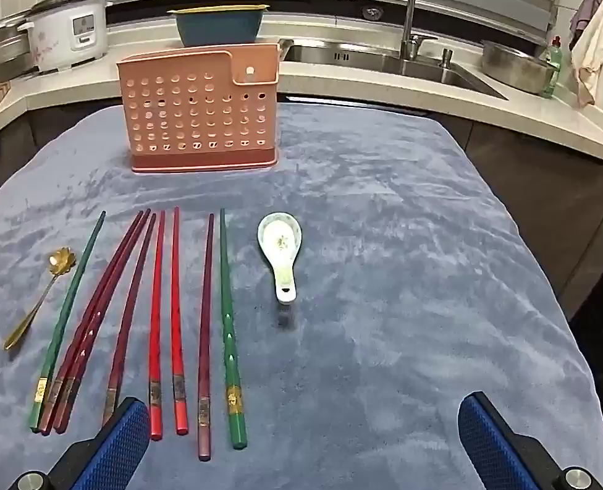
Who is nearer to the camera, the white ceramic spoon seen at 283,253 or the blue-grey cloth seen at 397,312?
the blue-grey cloth
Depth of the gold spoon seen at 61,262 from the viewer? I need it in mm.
approx. 297 millimeters
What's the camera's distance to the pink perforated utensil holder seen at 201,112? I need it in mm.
approx. 407 millimeters
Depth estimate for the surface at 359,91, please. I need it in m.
approx. 0.699 meters
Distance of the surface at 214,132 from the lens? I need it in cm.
approx. 42.7 centimeters
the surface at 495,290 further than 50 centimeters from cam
no
